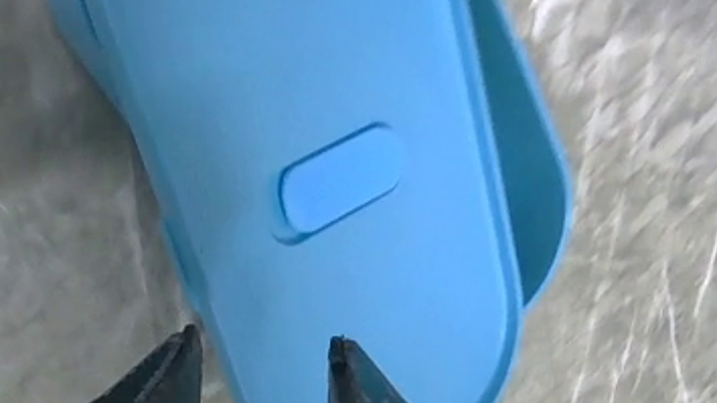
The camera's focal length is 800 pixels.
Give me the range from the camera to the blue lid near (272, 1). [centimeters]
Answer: Approximately 18.1cm.
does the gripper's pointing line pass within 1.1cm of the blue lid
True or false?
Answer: false
